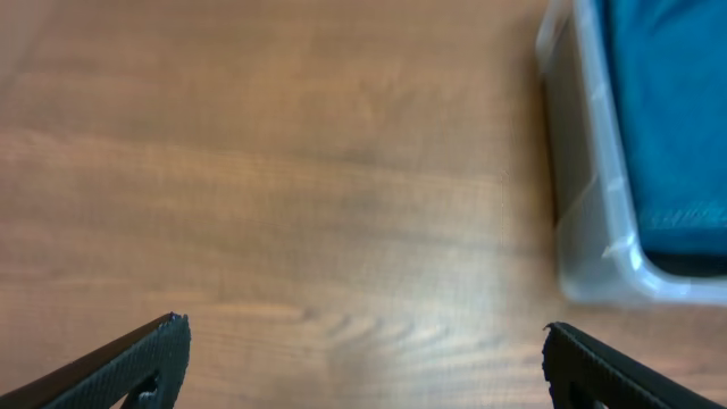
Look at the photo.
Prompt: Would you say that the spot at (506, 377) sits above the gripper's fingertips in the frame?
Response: No.

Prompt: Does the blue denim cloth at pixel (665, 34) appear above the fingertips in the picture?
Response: Yes.

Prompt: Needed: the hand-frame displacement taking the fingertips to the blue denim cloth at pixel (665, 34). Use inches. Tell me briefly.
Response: It needs 10.5 in right, 2.6 in up and 11.4 in forward.

